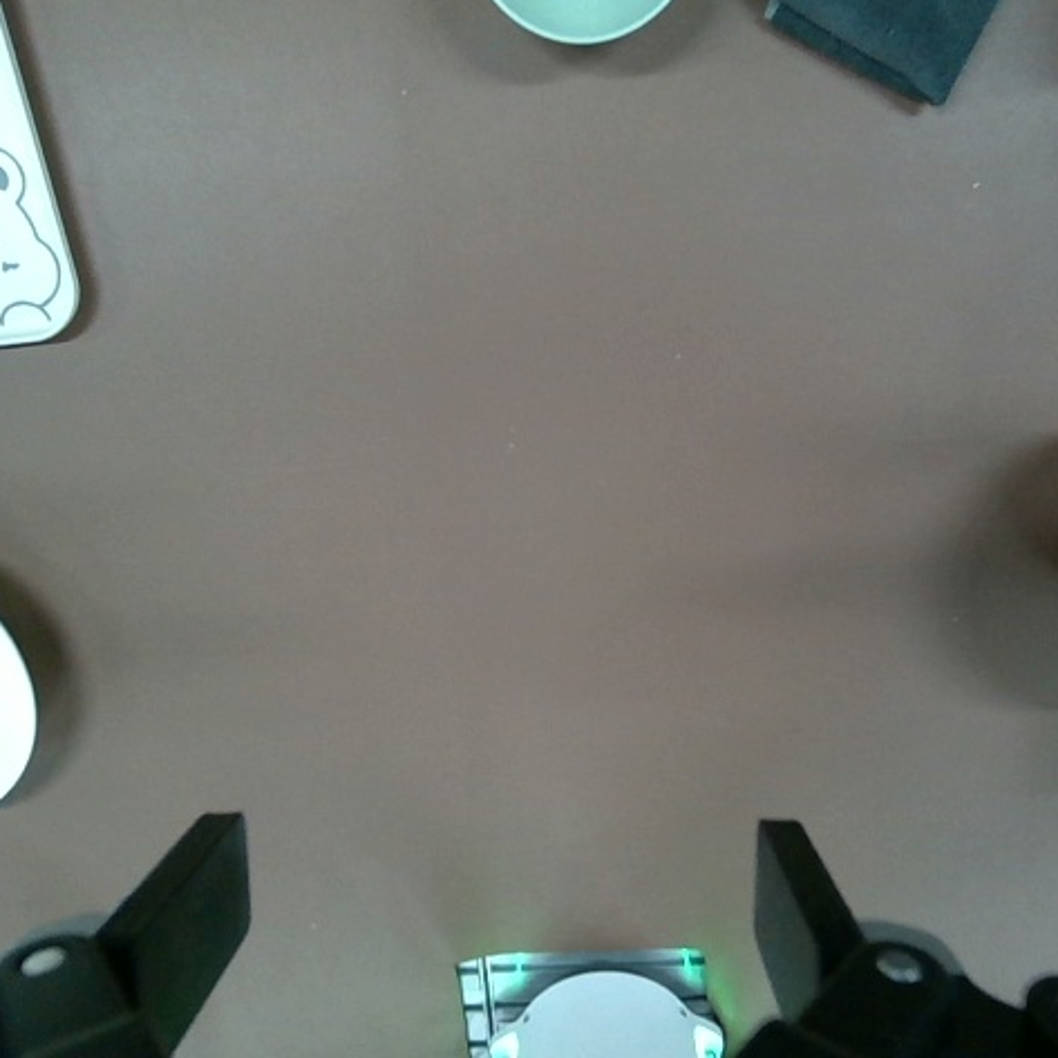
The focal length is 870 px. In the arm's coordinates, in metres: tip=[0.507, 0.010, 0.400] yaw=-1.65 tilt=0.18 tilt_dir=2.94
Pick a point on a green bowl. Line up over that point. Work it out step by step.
Green bowl: pixel (578, 23)
Going straight down, the gripper lands at: (555, 438)
Offset right in the picture ≈ 0.016 m
Offset up in the picture ≈ 0.226 m
Picture right, in the arm's axes = (cos(yaw), sin(yaw)) = (cos(-1.65), sin(-1.65)) = (-0.079, -0.997)
Picture up, in the arm's axes = (-sin(yaw), cos(yaw)) = (0.997, -0.079)
Move = offset right × picture right + offset up × picture up = 0.016 × (-0.079, -0.997) + 0.226 × (0.997, -0.079) = (0.224, -0.034) m
Target = tip + move = (0.507, 0.010) + (0.224, -0.034) = (0.731, -0.024) m
Distance to move = √(0.224² + (-0.034)²) = 0.227 m
Lined up to begin with (within 0.02 m)? 0.227 ≥ 0.02, so no
